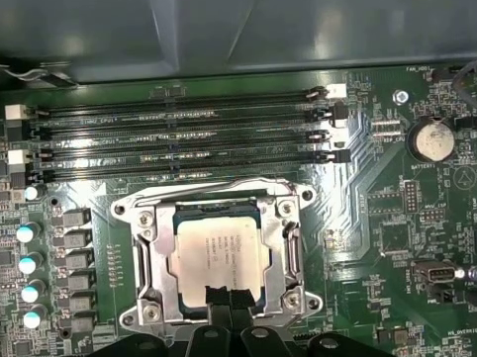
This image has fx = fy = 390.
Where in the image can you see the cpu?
(216, 248)
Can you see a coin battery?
yes
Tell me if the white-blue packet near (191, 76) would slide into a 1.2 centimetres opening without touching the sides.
I can't tell, because I don't see any white-blue packet.
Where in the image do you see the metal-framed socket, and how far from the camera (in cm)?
(148, 256), 19 centimetres
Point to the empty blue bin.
I don't see an empty blue bin.
